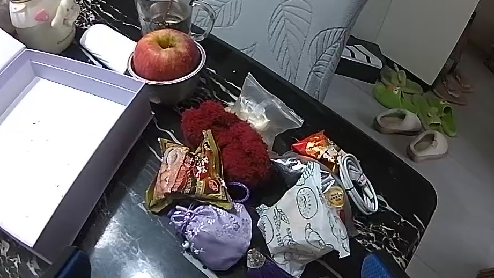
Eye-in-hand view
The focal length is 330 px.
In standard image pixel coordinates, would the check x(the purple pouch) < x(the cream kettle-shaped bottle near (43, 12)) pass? no
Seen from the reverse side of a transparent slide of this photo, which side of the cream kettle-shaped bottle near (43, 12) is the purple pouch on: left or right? left
